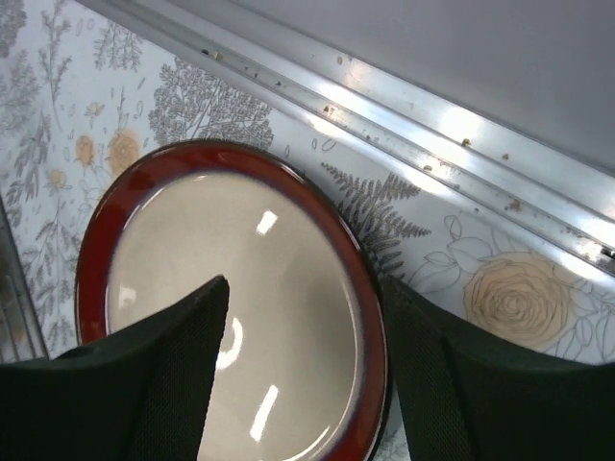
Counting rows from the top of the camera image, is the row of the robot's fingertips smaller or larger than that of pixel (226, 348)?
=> The row number is smaller for the robot's fingertips.
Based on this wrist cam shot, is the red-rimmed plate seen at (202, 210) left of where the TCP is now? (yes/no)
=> Yes
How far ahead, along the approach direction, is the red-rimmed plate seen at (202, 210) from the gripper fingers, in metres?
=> 0.061 metres along the approach axis.
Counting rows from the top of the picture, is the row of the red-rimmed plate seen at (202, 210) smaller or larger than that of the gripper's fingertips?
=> The row number is smaller for the red-rimmed plate seen at (202, 210).
